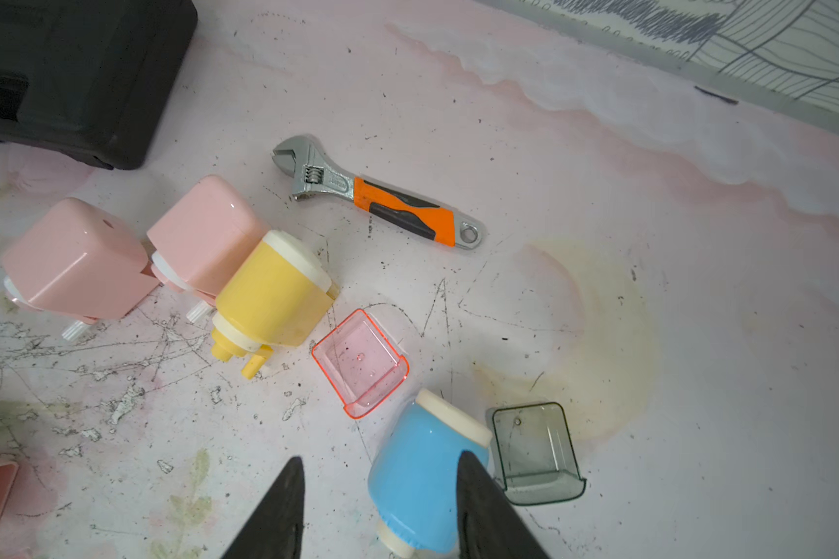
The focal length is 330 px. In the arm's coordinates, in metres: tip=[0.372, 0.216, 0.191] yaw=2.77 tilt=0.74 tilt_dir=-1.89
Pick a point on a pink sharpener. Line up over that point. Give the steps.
Pink sharpener: pixel (366, 368)
Going straight down, the gripper lands at: (387, 418)
Offset right in the picture ≈ -0.017 m
Offset up in the picture ≈ 0.036 m
Picture right, in the arm's axes = (cos(yaw), sin(yaw)) = (cos(2.77), sin(2.77)) = (-0.932, 0.363)
Picture up, in the arm's axes = (-sin(yaw), cos(yaw)) = (-0.363, -0.932)
Move = offset right × picture right + offset up × picture up = -0.017 × (-0.932, 0.363) + 0.036 × (-0.363, -0.932) = (0.003, -0.040) m
Goal = tip + move = (0.372, 0.216) + (0.003, -0.040) = (0.375, 0.176) m
Length of the move = √(0.003² + (-0.040)²) = 0.040 m
Lined up before moving (within 0.02 m)? 0.040 ≥ 0.02, so no
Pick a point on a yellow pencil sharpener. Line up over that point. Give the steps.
Yellow pencil sharpener: pixel (278, 297)
Going straight down, the gripper lands at: (387, 418)
Offset right in the picture ≈ -0.067 m
Offset up in the picture ≈ 0.073 m
Picture right, in the arm's axes = (cos(yaw), sin(yaw)) = (cos(2.77), sin(2.77)) = (-0.932, 0.363)
Picture up, in the arm's axes = (-sin(yaw), cos(yaw)) = (-0.363, -0.932)
Move = offset right × picture right + offset up × picture up = -0.067 × (-0.932, 0.363) + 0.073 × (-0.363, -0.932) = (0.036, -0.092) m
Goal = tip + move = (0.372, 0.216) + (0.036, -0.092) = (0.408, 0.124) m
Length of the move = √(0.036² + (-0.092)²) = 0.099 m
Lined up before moving (within 0.02 m)? 0.099 ≥ 0.02, so no
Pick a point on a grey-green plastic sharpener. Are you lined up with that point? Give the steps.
Grey-green plastic sharpener: pixel (535, 462)
Going straight down, the gripper lands at: (387, 418)
Offset right in the picture ≈ 0.112 m
Offset up in the picture ≈ -0.027 m
Picture right, in the arm's axes = (cos(yaw), sin(yaw)) = (cos(2.77), sin(2.77)) = (-0.932, 0.363)
Picture up, in the arm's axes = (-sin(yaw), cos(yaw)) = (-0.363, -0.932)
Move = offset right × picture right + offset up × picture up = 0.112 × (-0.932, 0.363) + (-0.027) × (-0.363, -0.932) = (-0.095, 0.066) m
Goal = tip + move = (0.372, 0.216) + (-0.095, 0.066) = (0.277, 0.282) m
Length of the move = √((-0.095)² + 0.066²) = 0.116 m
Lined up (within 0.02 m)? 0.116 ≥ 0.02, so no
